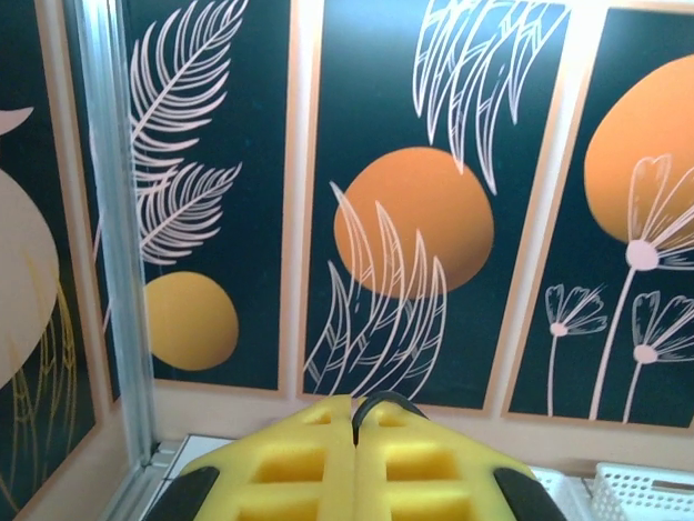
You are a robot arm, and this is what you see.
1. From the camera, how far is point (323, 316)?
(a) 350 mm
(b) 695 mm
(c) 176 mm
(b) 695 mm
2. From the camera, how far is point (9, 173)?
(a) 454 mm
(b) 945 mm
(a) 454 mm
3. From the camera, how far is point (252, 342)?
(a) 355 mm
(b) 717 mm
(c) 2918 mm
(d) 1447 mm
(b) 717 mm
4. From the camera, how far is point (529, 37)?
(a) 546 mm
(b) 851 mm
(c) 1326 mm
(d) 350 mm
(a) 546 mm
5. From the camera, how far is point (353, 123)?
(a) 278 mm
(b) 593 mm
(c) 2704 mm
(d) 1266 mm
(b) 593 mm
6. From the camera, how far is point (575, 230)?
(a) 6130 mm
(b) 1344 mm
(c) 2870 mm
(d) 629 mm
(d) 629 mm
